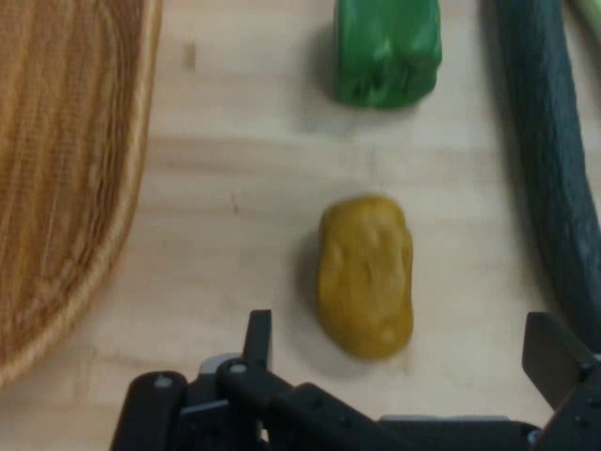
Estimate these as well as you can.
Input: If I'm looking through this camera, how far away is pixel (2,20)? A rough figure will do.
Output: Roughly 40 cm.
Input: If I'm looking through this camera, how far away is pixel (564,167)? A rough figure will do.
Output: Roughly 33 cm.
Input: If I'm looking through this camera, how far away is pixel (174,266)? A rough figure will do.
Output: Roughly 35 cm.
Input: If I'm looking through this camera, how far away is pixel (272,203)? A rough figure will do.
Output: Roughly 36 cm.
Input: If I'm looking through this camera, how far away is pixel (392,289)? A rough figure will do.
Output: Roughly 30 cm.
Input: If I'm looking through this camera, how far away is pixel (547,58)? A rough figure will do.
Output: Roughly 34 cm.
